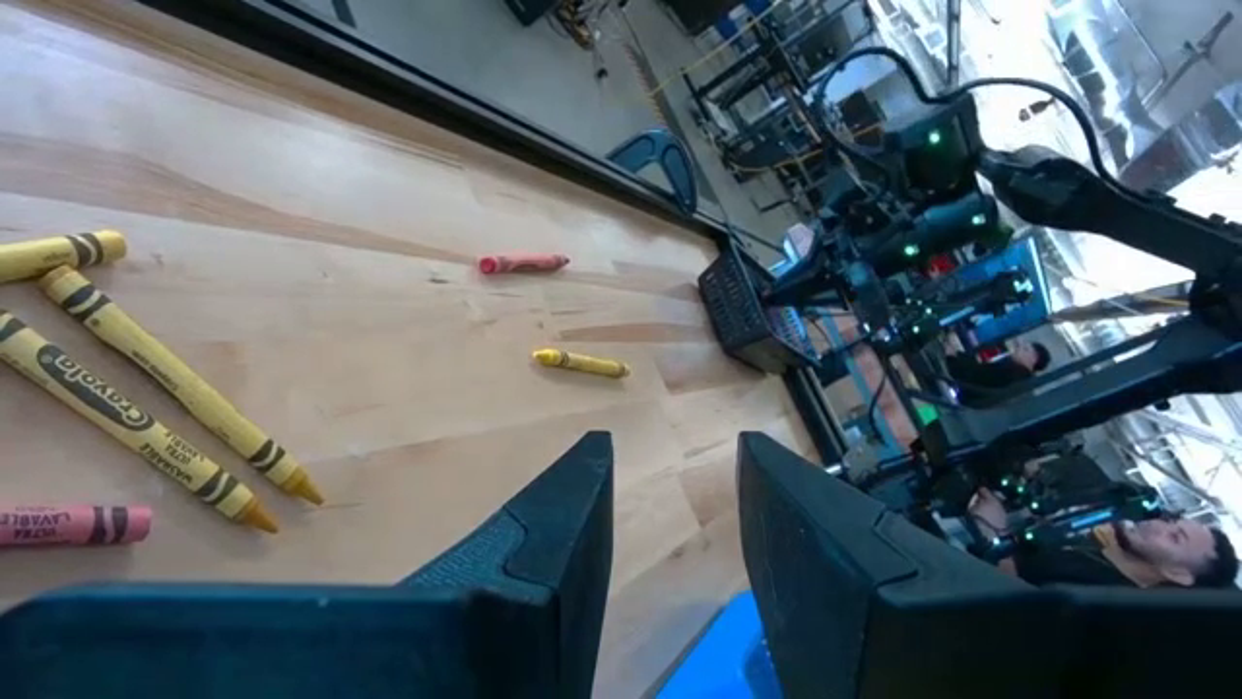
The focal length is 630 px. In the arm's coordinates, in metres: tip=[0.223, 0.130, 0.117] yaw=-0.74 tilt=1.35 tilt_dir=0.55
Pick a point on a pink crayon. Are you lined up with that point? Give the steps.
Pink crayon: pixel (35, 525)
Going straight down, the gripper lands at: (255, 673)
Gap right in the picture ≈ -0.063 m
Gap up in the picture ≈ 0.008 m
Picture right, in the arm's axes = (cos(yaw), sin(yaw)) = (cos(-0.74), sin(-0.74)) = (0.738, -0.674)
Picture up, in the arm's axes = (-sin(yaw), cos(yaw)) = (0.674, 0.738)
Move = gap right * picture right + gap up * picture up = -0.063 * (0.738, -0.674) + 0.008 * (0.674, 0.738) = (-0.041, 0.048) m
Goal = tip + move = (0.223, 0.130) + (-0.041, 0.048) = (0.182, 0.178) m
Length of the move = sqrt((-0.041)^2 + 0.048^2) = 0.063 m
Lined up (within 0.02 m)? 0.063 >= 0.02, so no
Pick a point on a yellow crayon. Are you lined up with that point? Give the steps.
Yellow crayon: pixel (70, 290)
Going straight down, the gripper lands at: (255, 673)
Gap right in the picture ≈ -0.091 m
Gap up in the picture ≈ 0.064 m
Picture right, in the arm's axes = (cos(yaw), sin(yaw)) = (cos(-0.74), sin(-0.74)) = (0.738, -0.674)
Picture up, in the arm's axes = (-sin(yaw), cos(yaw)) = (0.674, 0.738)
Move = gap right * picture right + gap up * picture up = -0.091 * (0.738, -0.674) + 0.064 * (0.674, 0.738) = (-0.024, 0.109) m
Goal = tip + move = (0.223, 0.130) + (-0.024, 0.109) = (0.199, 0.239) m
Length of the move = sqrt((-0.024)^2 + 0.109^2) = 0.112 m
Lined up (within 0.02 m)? 0.112 >= 0.02, so no
